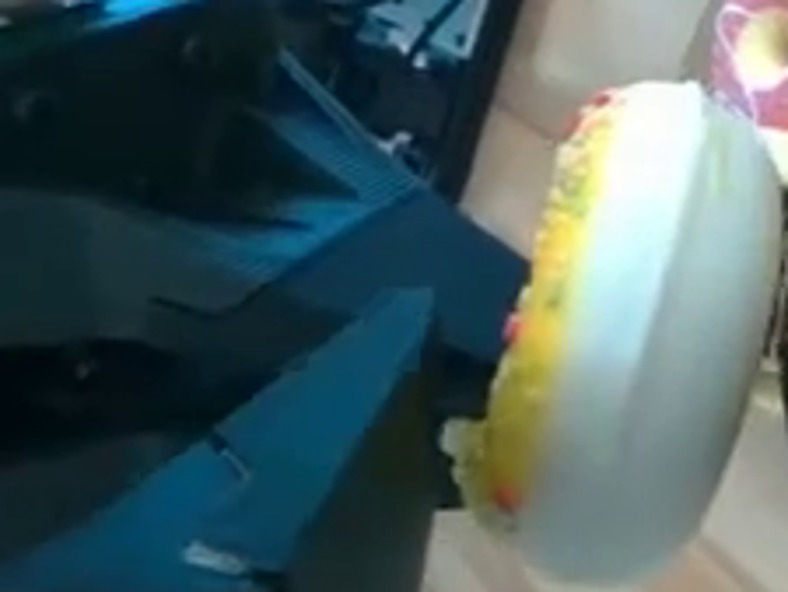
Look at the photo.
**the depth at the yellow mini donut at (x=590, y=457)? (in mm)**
Around 95 mm.

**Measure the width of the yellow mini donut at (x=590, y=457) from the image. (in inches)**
Around 0.8 in.

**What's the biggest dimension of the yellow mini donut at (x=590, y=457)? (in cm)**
Around 4.3 cm.

